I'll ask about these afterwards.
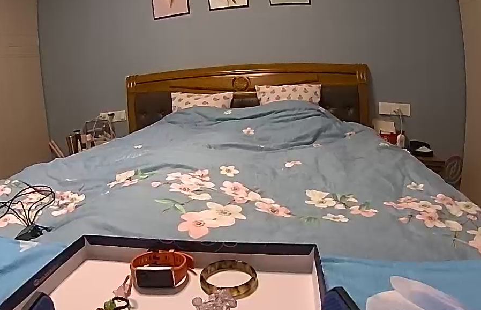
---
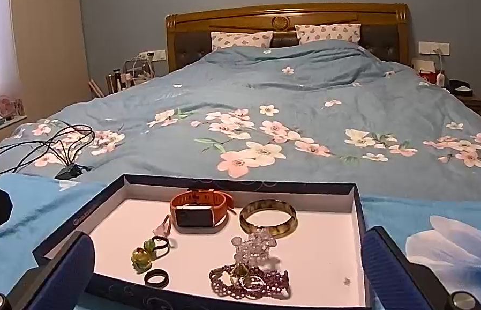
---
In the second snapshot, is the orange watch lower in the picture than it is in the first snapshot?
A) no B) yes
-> A) no
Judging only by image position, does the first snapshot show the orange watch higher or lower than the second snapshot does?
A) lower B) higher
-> A) lower
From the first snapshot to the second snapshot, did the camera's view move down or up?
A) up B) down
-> B) down
